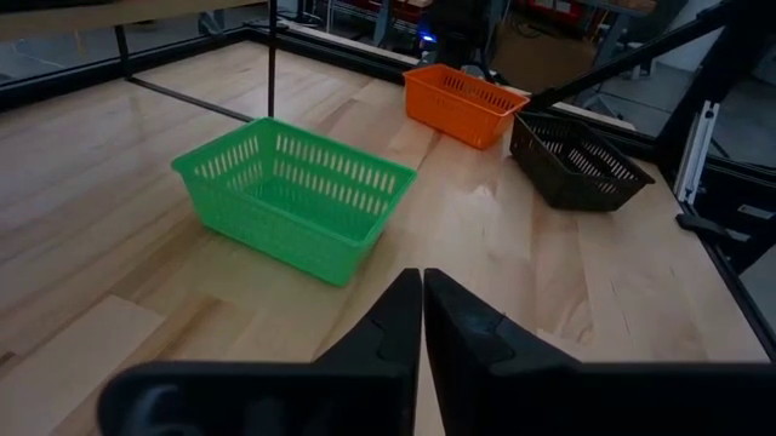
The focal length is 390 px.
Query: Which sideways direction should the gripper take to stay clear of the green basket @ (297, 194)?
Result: right
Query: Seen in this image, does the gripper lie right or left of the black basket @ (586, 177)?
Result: left
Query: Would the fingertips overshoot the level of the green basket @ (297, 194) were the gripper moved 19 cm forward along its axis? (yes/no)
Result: no
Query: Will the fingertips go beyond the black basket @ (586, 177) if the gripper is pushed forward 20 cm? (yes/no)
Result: no
